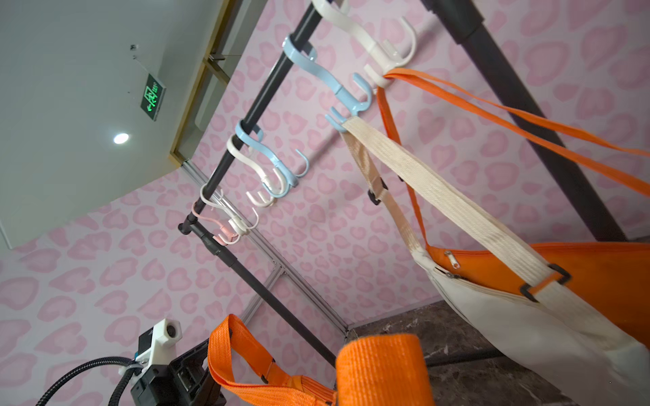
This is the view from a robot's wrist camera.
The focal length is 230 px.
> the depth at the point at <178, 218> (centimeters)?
approximately 83.7 centimeters
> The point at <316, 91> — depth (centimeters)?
approximately 69.9 centimeters
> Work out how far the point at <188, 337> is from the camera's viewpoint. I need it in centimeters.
approximately 73.7 centimeters
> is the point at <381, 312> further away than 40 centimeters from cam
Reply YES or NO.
YES
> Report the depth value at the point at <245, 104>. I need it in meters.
approximately 0.761 meters
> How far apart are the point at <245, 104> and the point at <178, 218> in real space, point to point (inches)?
approximately 18.1 inches
